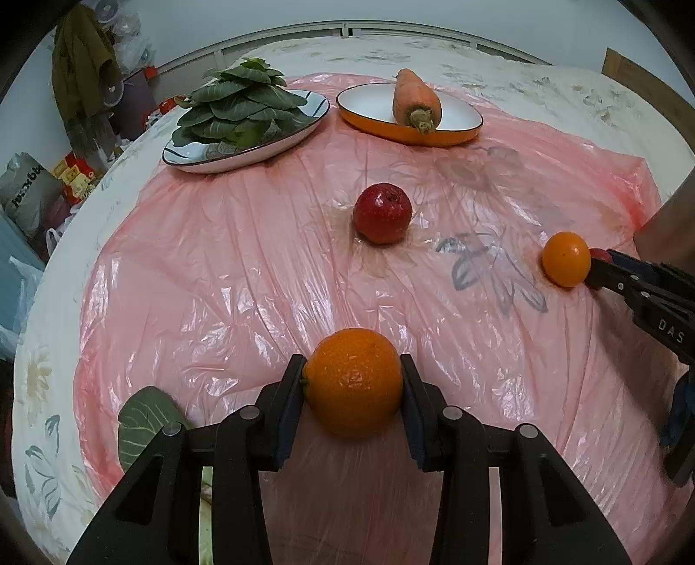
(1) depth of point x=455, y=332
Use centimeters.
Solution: 12.4 centimeters
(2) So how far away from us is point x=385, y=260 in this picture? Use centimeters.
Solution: 14.7 centimeters
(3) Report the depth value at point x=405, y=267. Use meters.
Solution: 0.144 meters
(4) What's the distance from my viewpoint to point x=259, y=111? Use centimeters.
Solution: 17.4 centimeters
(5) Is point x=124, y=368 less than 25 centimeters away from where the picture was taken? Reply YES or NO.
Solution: YES
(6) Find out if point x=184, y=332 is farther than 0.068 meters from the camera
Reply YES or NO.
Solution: YES
